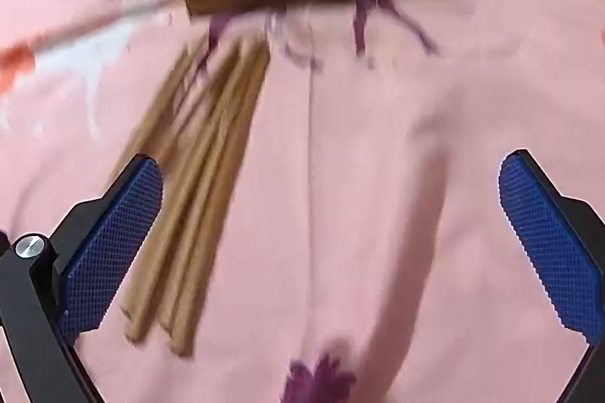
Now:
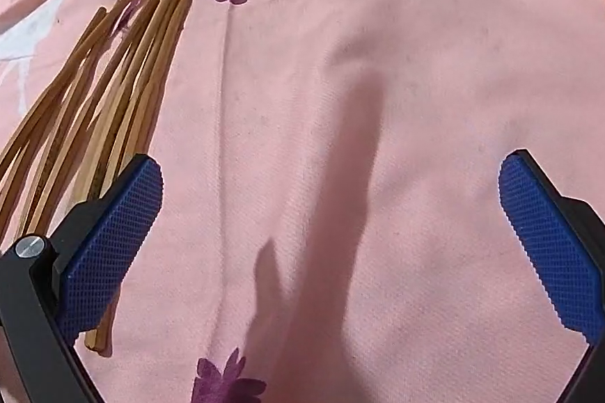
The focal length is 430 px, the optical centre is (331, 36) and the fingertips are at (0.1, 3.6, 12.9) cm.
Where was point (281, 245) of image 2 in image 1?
[365, 277]
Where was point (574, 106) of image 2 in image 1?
[593, 188]
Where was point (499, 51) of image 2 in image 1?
[539, 139]
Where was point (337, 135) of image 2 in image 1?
[413, 195]
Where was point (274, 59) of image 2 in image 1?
[354, 125]
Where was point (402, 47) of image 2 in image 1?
[465, 128]
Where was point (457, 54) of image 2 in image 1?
[507, 138]
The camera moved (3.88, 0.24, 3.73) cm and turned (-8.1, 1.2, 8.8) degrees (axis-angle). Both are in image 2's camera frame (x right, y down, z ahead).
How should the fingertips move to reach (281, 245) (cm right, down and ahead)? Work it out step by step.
In image 1: (365, 277)
Lens distortion: too large to triangulate
Depth by eye ≈ 12.5 cm
Right of the camera ≈ -1.6 cm
Down from the camera ≈ 6.7 cm
From the fingertips = (right, down, depth) - fingertips = (-1.6, 6.7, 12.5) - (0.1, 3.6, 12.9) = (-1.7, 3.1, -0.4) cm
Between the fingers? no
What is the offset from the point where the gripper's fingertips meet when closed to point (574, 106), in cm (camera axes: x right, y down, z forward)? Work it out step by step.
In image 1: (593, 188)
Lens distortion: too large to triangulate
Depth by eye ≈ 13.9 cm
Right of the camera ≈ 9.0 cm
Down from the camera ≈ 2.6 cm
From the fingertips = (right, down, depth) - fingertips = (9.0, 2.6, 13.9) - (0.1, 3.6, 12.9) = (8.9, -1.0, 1.0) cm
Between the fingers? no
